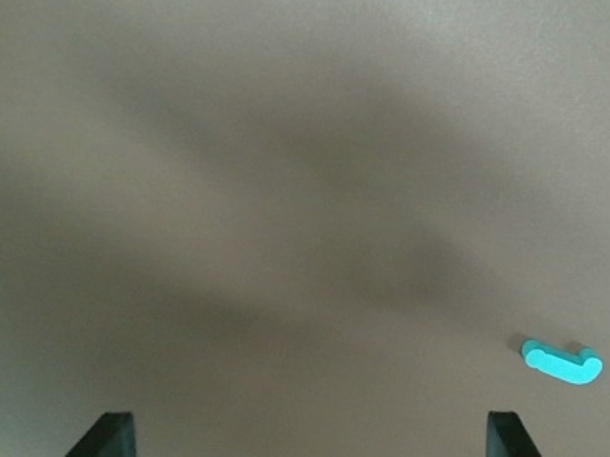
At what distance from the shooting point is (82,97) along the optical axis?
0.236 m

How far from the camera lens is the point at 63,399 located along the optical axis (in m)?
0.286

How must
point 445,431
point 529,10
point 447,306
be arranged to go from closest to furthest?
point 529,10 < point 447,306 < point 445,431

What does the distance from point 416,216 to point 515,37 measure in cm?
7.8

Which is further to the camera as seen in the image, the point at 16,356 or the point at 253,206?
the point at 16,356

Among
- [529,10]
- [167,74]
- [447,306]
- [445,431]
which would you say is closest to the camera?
[529,10]

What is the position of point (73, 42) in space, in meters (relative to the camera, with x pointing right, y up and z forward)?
(-0.087, 0.071, 0.228)

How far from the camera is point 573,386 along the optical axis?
261 mm

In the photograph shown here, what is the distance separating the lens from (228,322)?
265 mm

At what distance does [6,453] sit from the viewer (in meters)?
0.300

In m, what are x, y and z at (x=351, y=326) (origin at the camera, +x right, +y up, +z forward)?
(0.021, -0.042, 0.260)

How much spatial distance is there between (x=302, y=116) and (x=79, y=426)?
0.182 meters

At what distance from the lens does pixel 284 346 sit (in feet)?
0.875

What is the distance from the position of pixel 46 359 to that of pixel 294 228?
0.130 metres

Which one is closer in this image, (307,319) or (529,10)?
(529,10)

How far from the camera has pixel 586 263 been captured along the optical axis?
0.240 metres

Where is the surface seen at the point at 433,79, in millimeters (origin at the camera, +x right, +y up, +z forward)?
(49, 56, 220)

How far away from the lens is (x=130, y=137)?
240 millimetres

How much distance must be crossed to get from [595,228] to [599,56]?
0.226ft

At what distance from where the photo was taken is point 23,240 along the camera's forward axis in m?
0.260

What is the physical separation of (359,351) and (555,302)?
0.284 ft

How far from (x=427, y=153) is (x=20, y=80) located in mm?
160

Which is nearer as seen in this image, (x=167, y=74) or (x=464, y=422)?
(x=167, y=74)
